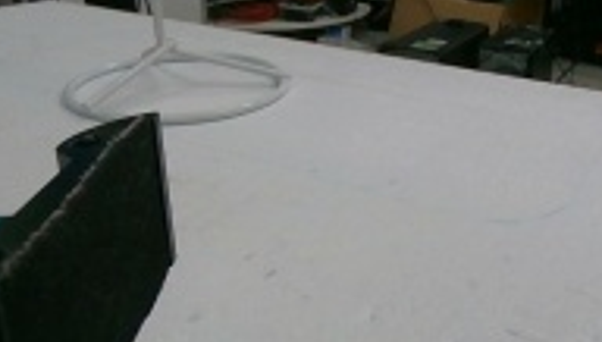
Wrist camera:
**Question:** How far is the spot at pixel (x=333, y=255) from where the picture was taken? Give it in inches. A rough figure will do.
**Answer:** 10

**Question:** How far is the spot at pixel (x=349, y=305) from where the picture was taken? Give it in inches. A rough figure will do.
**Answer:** 9

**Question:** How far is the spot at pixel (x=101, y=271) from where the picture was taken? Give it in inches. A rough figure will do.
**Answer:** 3

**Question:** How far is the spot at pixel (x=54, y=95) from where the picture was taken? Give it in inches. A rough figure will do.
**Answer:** 17

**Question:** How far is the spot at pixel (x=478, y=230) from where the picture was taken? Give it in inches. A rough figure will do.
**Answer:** 11

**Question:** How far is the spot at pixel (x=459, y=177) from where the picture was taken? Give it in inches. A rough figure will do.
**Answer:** 12

